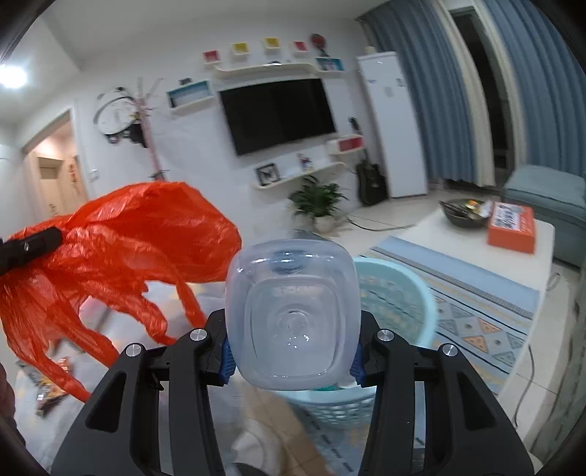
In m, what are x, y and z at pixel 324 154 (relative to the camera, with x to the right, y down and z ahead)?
(0.306, -0.836, 2.148)

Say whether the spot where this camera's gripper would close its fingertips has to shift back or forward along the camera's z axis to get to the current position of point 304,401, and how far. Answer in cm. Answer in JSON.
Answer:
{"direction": "forward", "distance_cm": 4.4}

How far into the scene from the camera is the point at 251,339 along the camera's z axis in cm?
7.6

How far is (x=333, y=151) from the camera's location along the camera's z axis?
6.861 feet

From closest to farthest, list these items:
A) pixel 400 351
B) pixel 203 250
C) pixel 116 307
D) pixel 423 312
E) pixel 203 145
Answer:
pixel 400 351 < pixel 116 307 < pixel 203 250 < pixel 423 312 < pixel 203 145

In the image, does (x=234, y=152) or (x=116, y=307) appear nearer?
(x=116, y=307)

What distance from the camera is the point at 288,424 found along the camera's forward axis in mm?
334

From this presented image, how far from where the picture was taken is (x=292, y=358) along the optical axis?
7.5 centimetres

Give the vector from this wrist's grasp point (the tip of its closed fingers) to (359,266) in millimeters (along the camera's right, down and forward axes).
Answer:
(111, 12, 245)

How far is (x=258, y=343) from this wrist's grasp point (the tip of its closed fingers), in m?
0.055

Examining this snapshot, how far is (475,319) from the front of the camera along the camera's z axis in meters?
0.398

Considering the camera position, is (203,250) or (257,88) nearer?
(203,250)

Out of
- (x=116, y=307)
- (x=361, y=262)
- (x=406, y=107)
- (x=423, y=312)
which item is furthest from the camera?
(x=406, y=107)

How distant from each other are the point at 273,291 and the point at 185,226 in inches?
5.09

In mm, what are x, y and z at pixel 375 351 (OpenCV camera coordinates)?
(29, 41, 71)

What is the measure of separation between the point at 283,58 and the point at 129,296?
240.3 centimetres

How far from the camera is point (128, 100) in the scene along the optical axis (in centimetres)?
118.2

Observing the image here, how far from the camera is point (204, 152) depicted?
5.379 feet

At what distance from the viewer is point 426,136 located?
2.041 m

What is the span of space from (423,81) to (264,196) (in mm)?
2223

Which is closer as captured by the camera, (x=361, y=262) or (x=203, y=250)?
(x=203, y=250)

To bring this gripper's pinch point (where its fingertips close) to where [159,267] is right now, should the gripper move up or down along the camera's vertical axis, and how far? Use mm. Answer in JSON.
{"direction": "up", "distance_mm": 20}

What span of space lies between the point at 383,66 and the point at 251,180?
1839 millimetres

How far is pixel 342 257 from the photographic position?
0.262 ft

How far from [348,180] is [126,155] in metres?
2.143

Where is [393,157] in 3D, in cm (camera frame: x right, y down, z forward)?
(107.9, -86.8, 216.0)

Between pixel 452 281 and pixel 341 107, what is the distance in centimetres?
218.6
